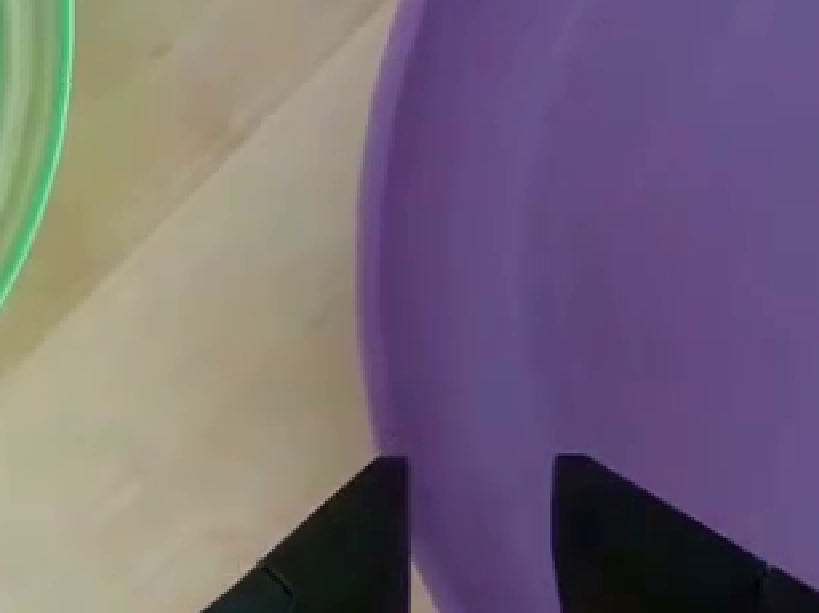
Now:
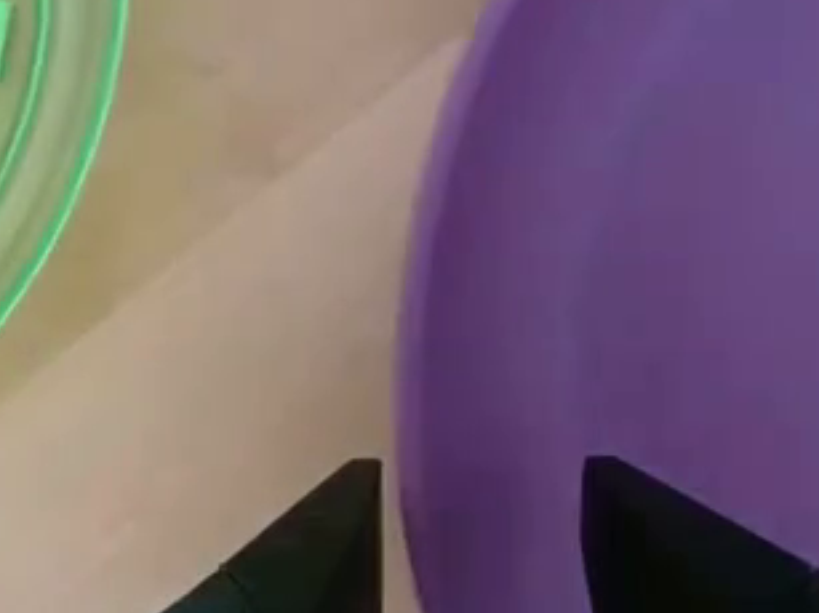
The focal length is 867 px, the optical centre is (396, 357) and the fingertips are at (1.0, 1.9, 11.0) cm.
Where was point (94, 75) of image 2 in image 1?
[50, 66]
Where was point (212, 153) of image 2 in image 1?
[169, 129]
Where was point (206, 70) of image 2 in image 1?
[156, 50]
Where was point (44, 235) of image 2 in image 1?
[24, 224]
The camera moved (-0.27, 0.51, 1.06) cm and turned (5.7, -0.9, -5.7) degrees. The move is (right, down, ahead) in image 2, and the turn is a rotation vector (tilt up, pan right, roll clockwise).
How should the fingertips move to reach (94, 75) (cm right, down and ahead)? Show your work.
In image 1: (50, 66)
Lens distortion: small
Without the rotation = (50, 66) rotated by (-5.7, 0.9, 5.7) degrees = (101, 130)
Shift in y = 130 - 75 = 55 px
Pixels from centre = 130 - 357 = -227 px
Depth = (focal length * move down - pixels from centre * move ahead) / shift = (867 * 0.51 - (-227) * 1.06) / 55 = (442.17 - (-240.62)) / 55 = 682.79 / 55 = 12.4 cm
Right of the camera = (x - centre x) * depth / focal length = (94 - 396) * 12.4 / 867 = -4.3 cm
Down from the camera = (y - centre y) * depth / focal length = (75 - 357) * 12.4 / 867 = -4.0 cm
From the fingertips = (right, down, depth) - fingertips = (-4.3, -4.0, 12.4) - (1.0, 1.9, 11.0) = (-5.3, -5.9, 1.4) cm
Between the fingers? no
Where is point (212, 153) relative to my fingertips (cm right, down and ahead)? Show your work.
In image 1: (169, 129)
Lens distortion: small
Without the rotation = (169, 129) rotated by (-5.7, 0.9, 5.7) degrees = (207, 200)
Shift in y = 200 - 153 = 47 px
Pixels from centre = 200 - 357 = -157 px
Depth = (focal length * move down - pixels from centre * move ahead) / shift = (867 * 0.51 - (-157) * 1.06) / 47 = (442.17 - (-166.42)) / 47 = 608.59 / 47 = 12.9 cm
Right of the camera = (x - centre x) * depth / focal length = (212 - 396) * 12.9 / 867 = -2.7 cm
Down from the camera = (y - centre y) * depth / focal length = (153 - 357) * 12.9 / 867 = -3.0 cm
From the fingertips = (right, down, depth) - fingertips = (-2.7, -3.0, 12.9) - (1.0, 1.9, 11.0) = (-3.7, -4.9, 1.9) cm
Between the fingers? no
